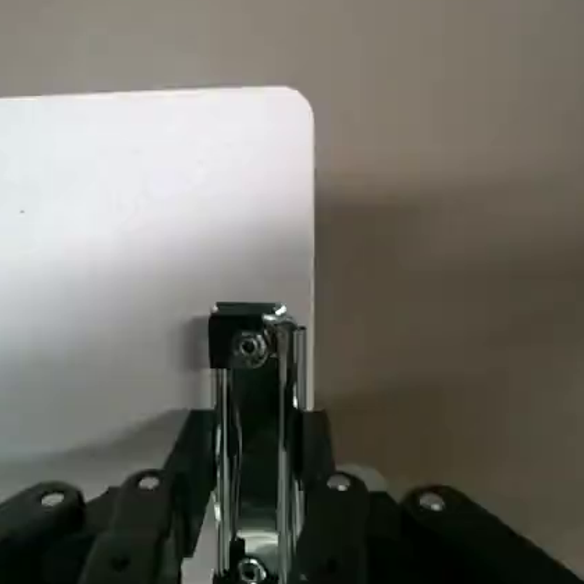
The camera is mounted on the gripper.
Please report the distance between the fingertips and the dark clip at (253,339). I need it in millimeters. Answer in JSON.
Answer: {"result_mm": 30}
